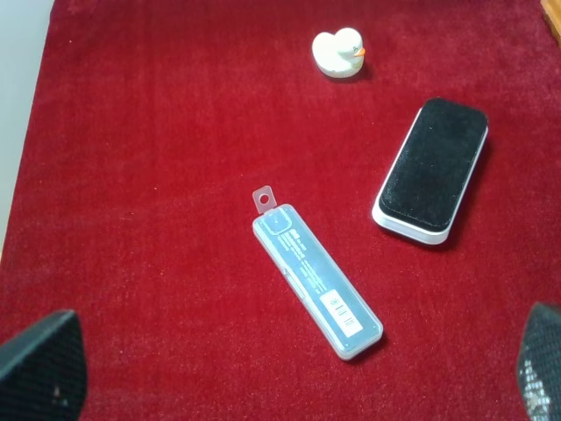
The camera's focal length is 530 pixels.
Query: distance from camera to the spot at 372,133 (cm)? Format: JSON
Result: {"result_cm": 47.4}
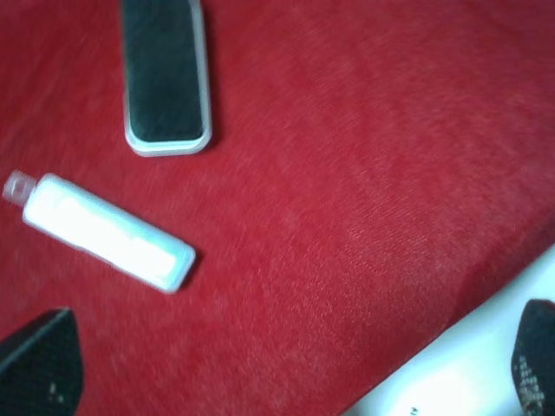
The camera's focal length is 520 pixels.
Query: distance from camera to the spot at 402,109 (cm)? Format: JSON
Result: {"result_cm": 42.3}
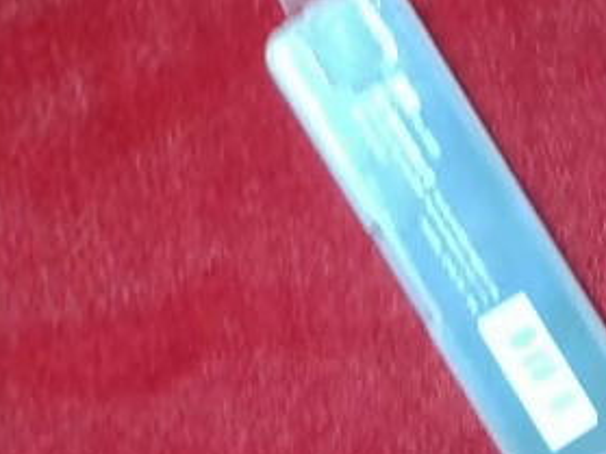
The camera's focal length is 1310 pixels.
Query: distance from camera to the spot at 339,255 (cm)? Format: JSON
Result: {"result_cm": 32.3}
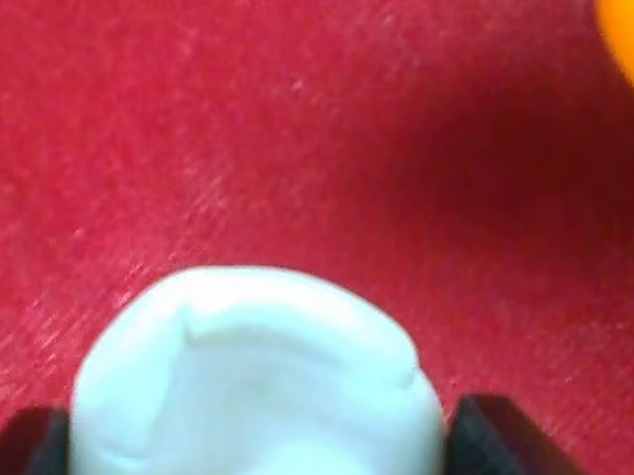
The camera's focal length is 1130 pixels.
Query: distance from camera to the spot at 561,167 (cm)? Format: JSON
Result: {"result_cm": 23.8}
